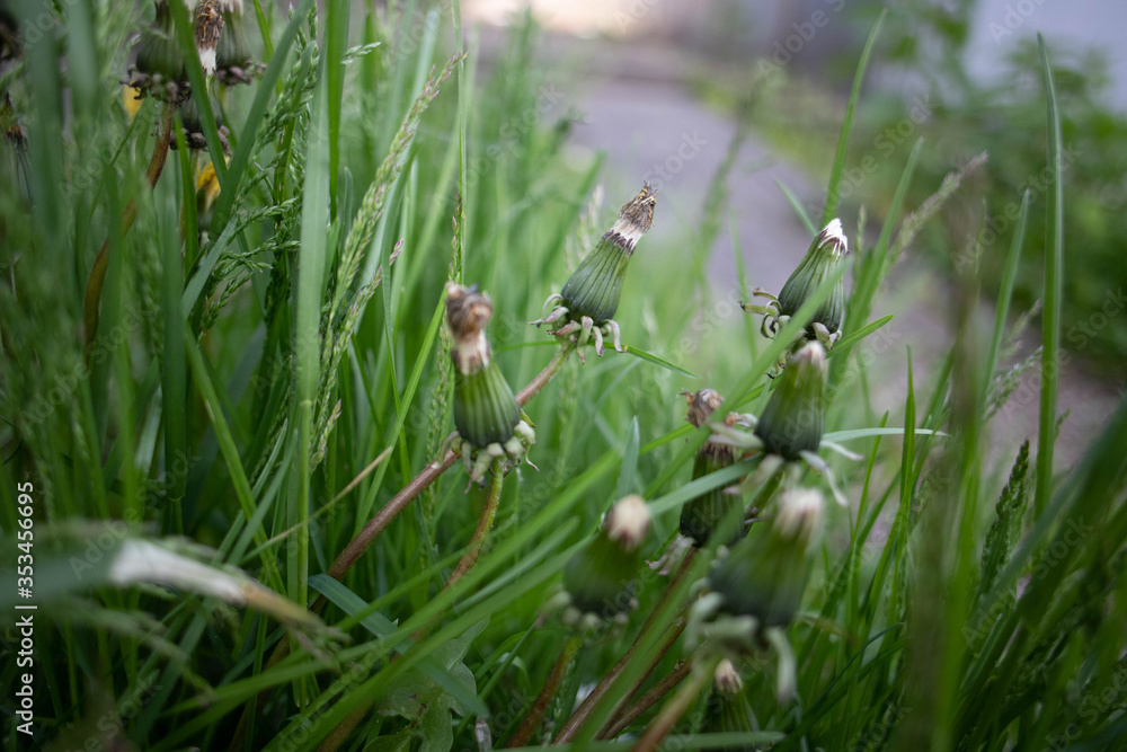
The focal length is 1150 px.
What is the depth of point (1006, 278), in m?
0.220
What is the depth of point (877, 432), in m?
0.215
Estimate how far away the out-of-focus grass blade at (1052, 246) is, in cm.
21.9
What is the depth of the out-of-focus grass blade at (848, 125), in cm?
25.4
